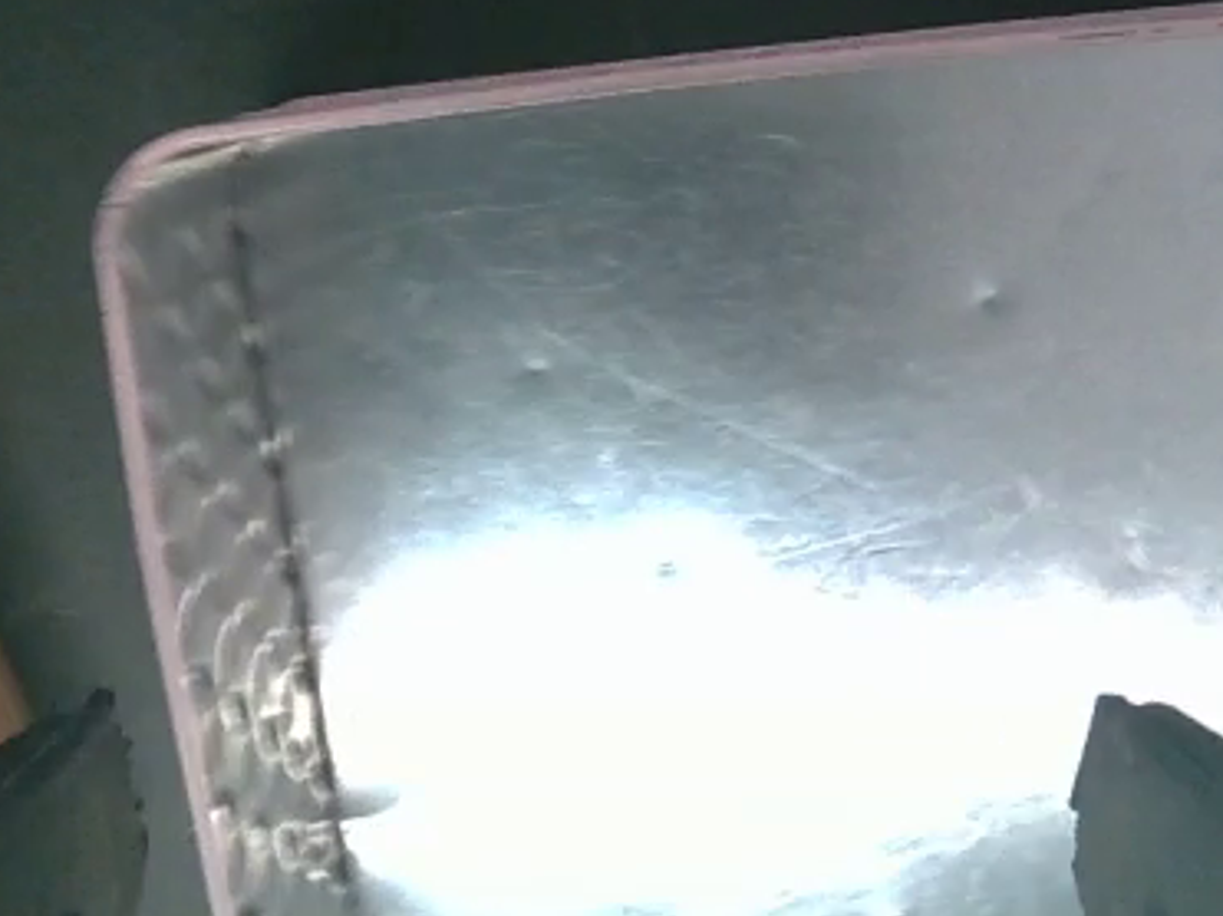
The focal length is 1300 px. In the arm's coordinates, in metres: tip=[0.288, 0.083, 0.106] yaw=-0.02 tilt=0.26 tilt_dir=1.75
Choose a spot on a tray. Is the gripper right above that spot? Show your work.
Tray: pixel (674, 469)
Where the gripper would land: (637, 423)
Offset right in the picture ≈ 0.005 m
Offset up in the picture ≈ -0.007 m
Picture right, in the arm's axes = (cos(yaw), sin(yaw)) = (cos(-0.02), sin(-0.02)) = (1.000, -0.020)
Picture up, in the arm's axes = (-sin(yaw), cos(yaw)) = (0.020, 1.000)
Move = offset right * picture right + offset up * picture up = 0.005 * (1.000, -0.020) + (-0.007) * (0.020, 1.000) = (0.005, -0.007) m
New position = tip + move = (0.288, 0.083) + (0.005, -0.007) = (0.293, 0.076) m
Distance to move = sqrt(0.005^2 + (-0.007)^2) = 0.009 m
Lined up (within 0.02 m)? 0.009 < 0.02, so yes
